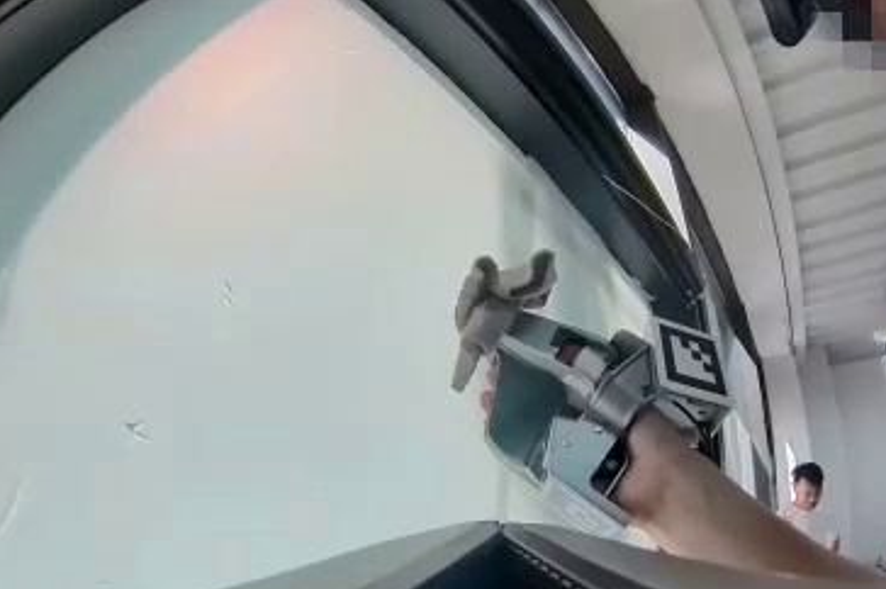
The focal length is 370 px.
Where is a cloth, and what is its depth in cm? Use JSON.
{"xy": [490, 305], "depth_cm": 24.9}
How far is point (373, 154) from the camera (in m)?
0.27
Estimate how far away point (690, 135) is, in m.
1.20
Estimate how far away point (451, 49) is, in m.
0.34
